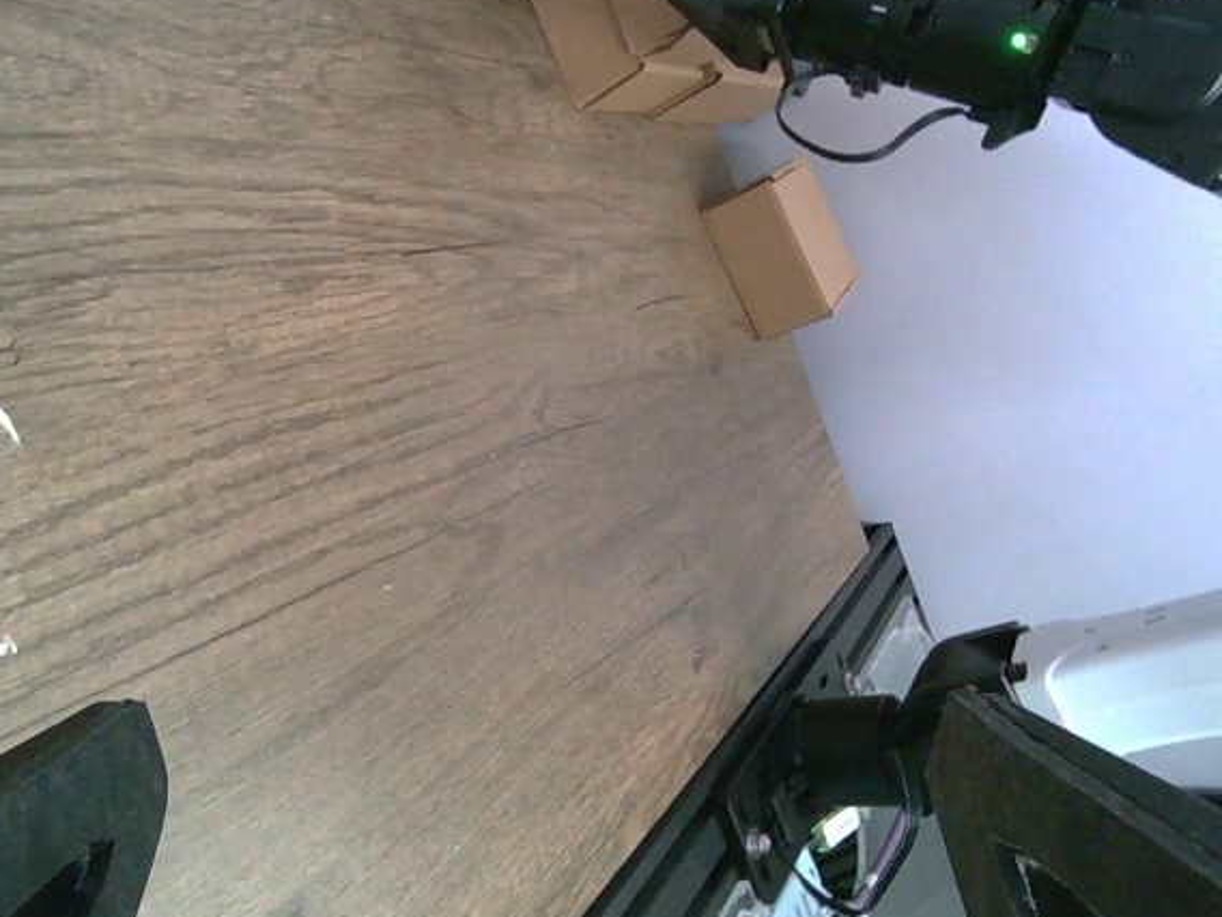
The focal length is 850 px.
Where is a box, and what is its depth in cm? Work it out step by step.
Pixel: (775, 233)
Edges: (753, 185), (816, 319)
Span in the image = sqrt((816 - 753)^2 + (319 - 185)^2) = 148 px
Actual span ≈ 11.0 cm
Distance = focal length * actual span / span in the image = 850 * 11.0 / 148 = 63.2 cm
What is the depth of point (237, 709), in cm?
27.2
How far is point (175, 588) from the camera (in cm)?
26.7
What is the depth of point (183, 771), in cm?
25.4
